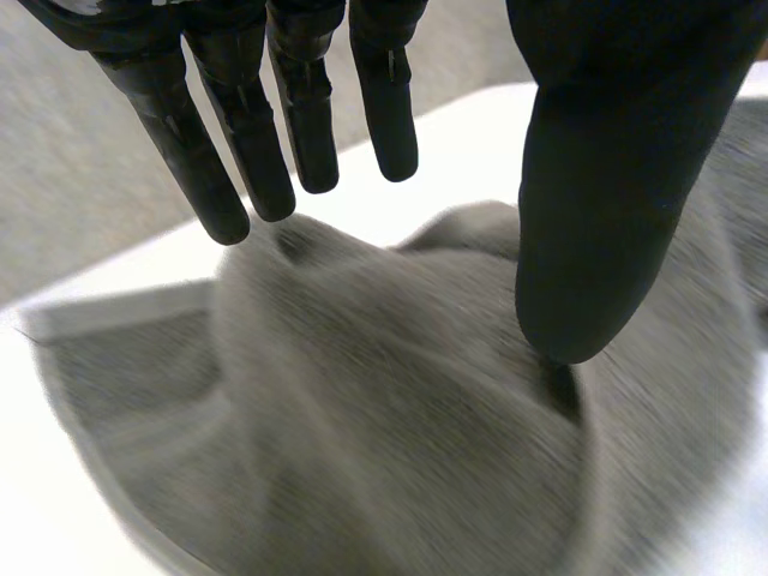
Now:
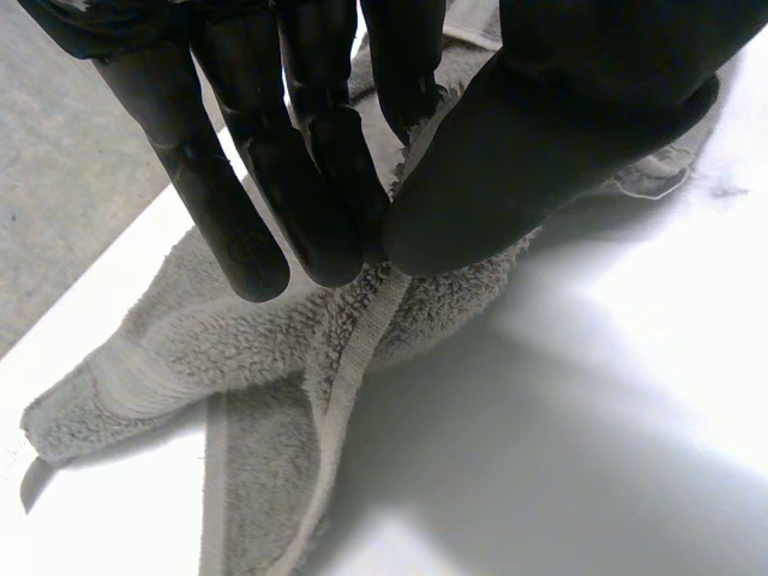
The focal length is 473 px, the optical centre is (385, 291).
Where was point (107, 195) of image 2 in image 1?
[100, 225]
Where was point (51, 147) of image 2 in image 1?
[67, 168]
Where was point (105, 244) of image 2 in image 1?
[78, 268]
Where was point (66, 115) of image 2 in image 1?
[94, 147]
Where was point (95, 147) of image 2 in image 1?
[108, 180]
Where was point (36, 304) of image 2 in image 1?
out of view
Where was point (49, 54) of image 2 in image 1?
[103, 94]
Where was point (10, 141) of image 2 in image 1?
[31, 152]
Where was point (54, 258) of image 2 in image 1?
[22, 266]
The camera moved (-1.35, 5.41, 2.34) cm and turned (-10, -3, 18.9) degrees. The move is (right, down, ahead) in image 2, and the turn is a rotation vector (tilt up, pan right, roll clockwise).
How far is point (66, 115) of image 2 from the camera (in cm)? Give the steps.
In image 1: (94, 147)
Lens distortion: small
Without the rotation = (94, 147) rotated by (10, 3, -18.9) degrees = (68, 163)
Parallax in y = 163 − 115 = 48 px
Pixels from centre = 163 − 291 = -128 px
Depth = (focal length × move down − pixels from centre × move ahead) ÷ parallax = (473 × 5.41 − (-128) × 2.34) ÷ 48 = (2558.93 − (-299.52)) ÷ 48 = 2858.45 ÷ 48 = 59.6 cm
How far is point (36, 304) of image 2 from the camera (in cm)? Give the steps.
In image 1: out of view, so can't triangulate
Depth ≈ 60.4 cm
